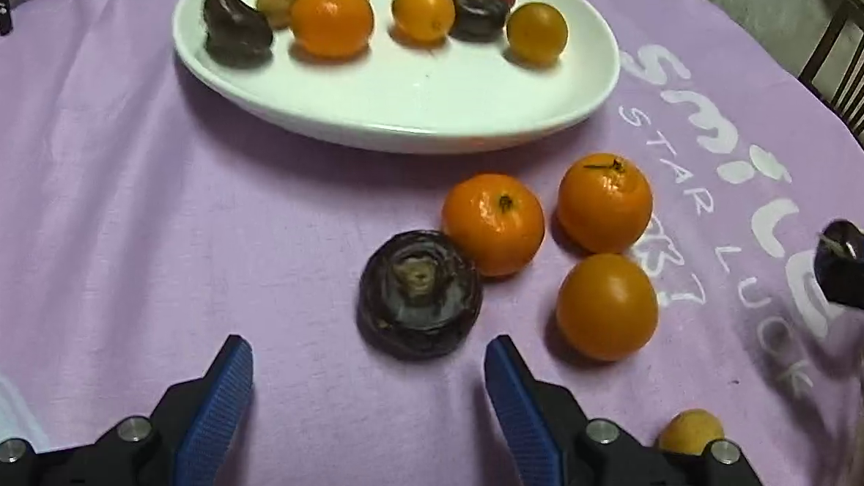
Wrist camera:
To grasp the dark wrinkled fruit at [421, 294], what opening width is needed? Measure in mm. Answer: 37 mm
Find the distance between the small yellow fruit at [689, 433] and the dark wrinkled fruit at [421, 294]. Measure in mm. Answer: 101 mm
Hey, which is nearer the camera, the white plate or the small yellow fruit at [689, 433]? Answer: The small yellow fruit
